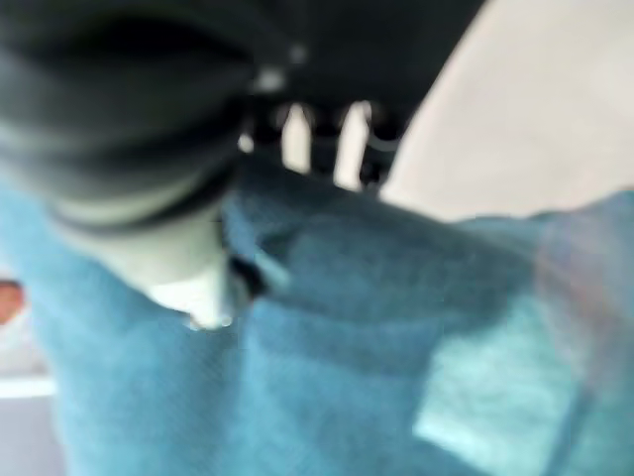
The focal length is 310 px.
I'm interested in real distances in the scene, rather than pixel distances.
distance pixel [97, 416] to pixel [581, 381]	15cm.
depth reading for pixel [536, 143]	47cm.
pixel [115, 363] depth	10cm.
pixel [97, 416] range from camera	10cm.
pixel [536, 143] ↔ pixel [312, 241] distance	53cm.
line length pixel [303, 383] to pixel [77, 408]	7cm.
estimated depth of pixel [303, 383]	10cm.
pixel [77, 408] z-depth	10cm.
